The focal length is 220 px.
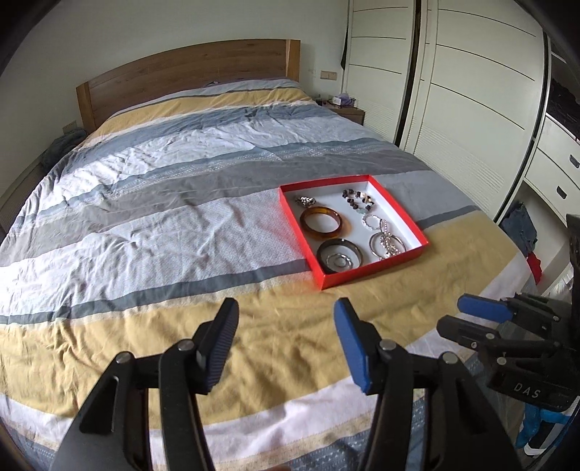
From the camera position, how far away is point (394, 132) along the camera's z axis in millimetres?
1375

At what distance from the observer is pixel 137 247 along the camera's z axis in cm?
33.1

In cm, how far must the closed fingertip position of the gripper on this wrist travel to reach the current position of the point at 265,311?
15.2

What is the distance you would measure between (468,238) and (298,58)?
1.831 metres

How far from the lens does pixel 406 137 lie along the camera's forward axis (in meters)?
1.307

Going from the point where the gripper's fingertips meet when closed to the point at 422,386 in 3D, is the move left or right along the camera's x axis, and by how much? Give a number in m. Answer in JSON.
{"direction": "right", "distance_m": 0.052}

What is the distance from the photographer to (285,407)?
195 mm

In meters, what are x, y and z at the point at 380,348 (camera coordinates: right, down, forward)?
(0.036, 0.040, 0.074)

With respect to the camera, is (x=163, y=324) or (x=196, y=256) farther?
(x=196, y=256)

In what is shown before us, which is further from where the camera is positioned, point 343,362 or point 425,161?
point 425,161

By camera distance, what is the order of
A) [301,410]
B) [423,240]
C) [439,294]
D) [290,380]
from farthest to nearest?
[423,240] → [439,294] → [290,380] → [301,410]

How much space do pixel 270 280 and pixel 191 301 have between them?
0.114 m

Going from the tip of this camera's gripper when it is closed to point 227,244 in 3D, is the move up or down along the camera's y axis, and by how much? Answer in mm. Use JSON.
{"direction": "up", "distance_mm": 35}

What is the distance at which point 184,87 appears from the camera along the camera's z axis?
4.073 feet

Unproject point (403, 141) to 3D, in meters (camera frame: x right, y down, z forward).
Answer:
(0.857, -0.754, 1.358)

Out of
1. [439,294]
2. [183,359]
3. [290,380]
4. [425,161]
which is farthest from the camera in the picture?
[425,161]

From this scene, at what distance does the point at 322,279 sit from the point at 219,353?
0.218m

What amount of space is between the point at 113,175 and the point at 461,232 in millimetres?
987

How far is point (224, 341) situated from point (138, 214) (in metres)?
0.430

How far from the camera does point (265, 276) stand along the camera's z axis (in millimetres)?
312

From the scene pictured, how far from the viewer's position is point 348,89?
5.494 feet

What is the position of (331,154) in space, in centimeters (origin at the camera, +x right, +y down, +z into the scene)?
(13.0, -26.1, 60.2)

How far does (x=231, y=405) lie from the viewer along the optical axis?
18.7 centimetres

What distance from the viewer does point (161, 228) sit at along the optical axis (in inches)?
14.41

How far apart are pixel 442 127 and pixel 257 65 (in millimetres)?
1417

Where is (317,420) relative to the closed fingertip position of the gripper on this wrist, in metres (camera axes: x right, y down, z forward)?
(0.031, 0.145, 0.043)
